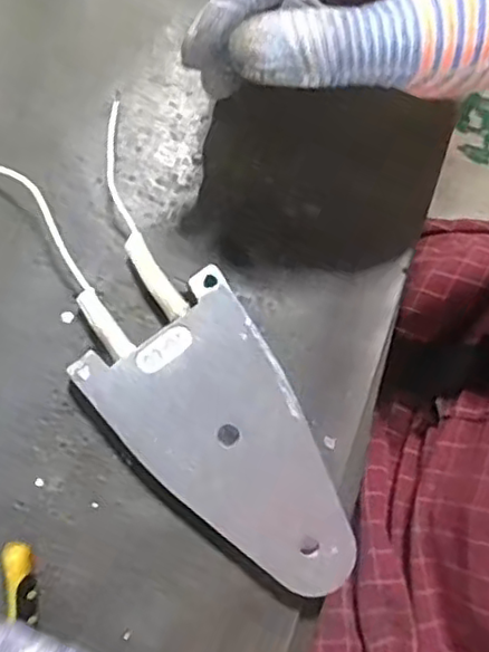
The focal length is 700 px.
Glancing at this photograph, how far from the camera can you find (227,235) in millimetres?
302

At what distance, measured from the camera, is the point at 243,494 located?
0.274m

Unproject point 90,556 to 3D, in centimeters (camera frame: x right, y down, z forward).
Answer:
(-6.1, 9.1, 27.5)

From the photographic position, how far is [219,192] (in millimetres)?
308

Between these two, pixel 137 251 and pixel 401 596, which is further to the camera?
pixel 401 596

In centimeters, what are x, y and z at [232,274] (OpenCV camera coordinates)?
(-0.5, -2.3, 29.9)

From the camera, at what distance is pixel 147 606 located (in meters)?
0.273

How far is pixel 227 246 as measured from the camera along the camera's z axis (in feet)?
0.989

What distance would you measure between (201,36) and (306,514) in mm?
179

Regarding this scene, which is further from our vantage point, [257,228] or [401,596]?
[401,596]

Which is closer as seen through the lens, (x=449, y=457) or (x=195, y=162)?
(x=195, y=162)

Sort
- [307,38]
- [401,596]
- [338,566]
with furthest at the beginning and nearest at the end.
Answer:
[401,596] → [338,566] → [307,38]

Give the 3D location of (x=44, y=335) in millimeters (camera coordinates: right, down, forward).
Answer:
(-85, 4, 290)

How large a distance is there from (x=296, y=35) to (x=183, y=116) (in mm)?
102

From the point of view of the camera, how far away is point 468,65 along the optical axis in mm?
232

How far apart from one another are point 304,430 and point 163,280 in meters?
0.083

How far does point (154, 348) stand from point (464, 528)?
192 millimetres

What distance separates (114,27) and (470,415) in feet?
0.894

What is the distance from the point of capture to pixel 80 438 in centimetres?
28.2

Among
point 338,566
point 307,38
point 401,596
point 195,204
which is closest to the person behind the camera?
point 307,38

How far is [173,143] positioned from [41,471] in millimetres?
152

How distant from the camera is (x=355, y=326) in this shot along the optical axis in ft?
0.993

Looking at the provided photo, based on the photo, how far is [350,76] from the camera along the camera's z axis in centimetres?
22.6
